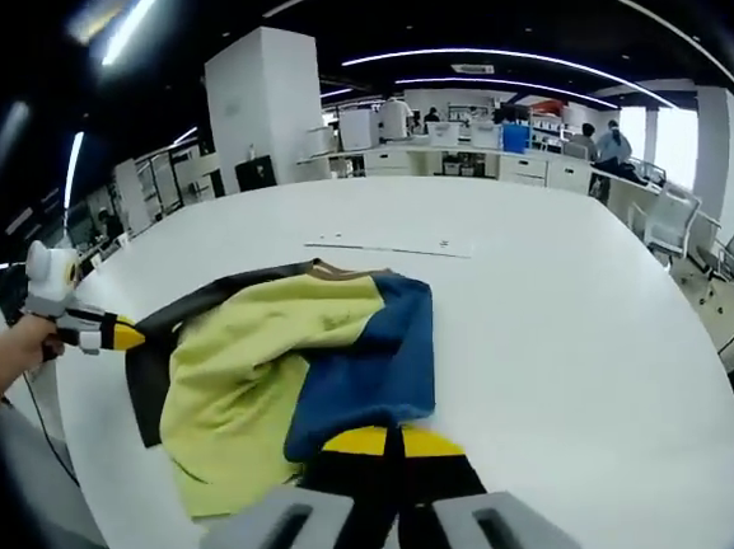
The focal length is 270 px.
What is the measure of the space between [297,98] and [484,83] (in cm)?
486.0

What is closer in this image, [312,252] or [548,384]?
[548,384]

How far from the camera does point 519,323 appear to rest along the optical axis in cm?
25.3

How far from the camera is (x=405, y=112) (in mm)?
3427

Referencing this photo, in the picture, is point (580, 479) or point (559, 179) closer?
point (580, 479)

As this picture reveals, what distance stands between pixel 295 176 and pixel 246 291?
275.3 centimetres

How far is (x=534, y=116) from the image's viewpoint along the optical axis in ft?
13.936

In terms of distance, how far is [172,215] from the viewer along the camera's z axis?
142.1cm

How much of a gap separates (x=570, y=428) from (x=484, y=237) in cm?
36.4

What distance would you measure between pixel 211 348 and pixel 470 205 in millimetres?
604

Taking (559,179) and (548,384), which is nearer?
(548,384)

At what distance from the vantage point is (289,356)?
22.9 cm

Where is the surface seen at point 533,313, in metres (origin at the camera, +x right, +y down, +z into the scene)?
(0.191, 0.041, 0.263)

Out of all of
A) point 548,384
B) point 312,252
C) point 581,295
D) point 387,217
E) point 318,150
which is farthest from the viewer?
point 318,150

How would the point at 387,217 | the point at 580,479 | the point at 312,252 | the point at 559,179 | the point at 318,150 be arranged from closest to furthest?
the point at 580,479
the point at 312,252
the point at 387,217
the point at 559,179
the point at 318,150

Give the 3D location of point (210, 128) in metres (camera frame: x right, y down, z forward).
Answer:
(-1.953, -1.844, 2.556)

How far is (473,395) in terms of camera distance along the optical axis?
192 millimetres

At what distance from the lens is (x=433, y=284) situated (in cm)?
33.9

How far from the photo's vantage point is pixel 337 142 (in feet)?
7.980

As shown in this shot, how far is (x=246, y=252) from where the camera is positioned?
1.738ft

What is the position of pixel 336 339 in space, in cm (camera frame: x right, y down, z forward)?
(-2.8, 5.9, 23.8)

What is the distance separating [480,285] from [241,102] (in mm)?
3132

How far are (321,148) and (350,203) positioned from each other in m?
1.992
